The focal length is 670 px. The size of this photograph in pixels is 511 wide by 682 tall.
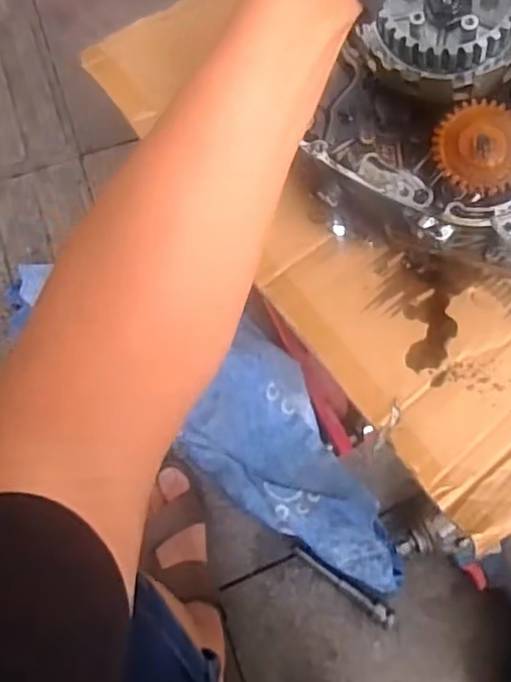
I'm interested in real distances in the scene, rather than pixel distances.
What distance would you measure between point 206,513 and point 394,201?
0.499 metres

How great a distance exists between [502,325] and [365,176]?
0.188 m

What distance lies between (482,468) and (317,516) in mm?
321

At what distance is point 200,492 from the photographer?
82.7 cm

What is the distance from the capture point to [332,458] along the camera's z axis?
810 mm

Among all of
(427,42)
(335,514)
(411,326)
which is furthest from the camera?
(335,514)

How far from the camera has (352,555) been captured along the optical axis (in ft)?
2.647

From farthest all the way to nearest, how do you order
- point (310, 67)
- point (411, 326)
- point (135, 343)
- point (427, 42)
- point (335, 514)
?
point (335, 514)
point (411, 326)
point (427, 42)
point (135, 343)
point (310, 67)

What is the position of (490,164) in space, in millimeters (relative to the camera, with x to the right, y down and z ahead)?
(149, -111, 404)

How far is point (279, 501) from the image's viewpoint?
0.807 meters

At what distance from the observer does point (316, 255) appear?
56.2 centimetres

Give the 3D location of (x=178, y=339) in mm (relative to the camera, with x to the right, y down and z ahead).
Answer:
(-32, -3, 288)

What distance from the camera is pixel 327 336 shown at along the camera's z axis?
21.16 inches

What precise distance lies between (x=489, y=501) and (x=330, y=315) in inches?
6.81

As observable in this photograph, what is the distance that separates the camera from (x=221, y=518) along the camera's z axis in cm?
82.6

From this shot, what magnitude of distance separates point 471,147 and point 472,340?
18.5 cm

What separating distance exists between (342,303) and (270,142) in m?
0.299

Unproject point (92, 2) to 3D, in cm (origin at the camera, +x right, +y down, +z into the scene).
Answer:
(-27.2, -55.8, 102.3)

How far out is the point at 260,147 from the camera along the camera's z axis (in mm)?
258

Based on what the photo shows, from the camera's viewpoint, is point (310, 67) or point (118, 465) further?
point (118, 465)

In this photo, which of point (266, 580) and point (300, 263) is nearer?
point (300, 263)

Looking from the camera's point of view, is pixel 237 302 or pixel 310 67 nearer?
pixel 310 67

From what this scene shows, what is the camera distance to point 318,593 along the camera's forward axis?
826 mm
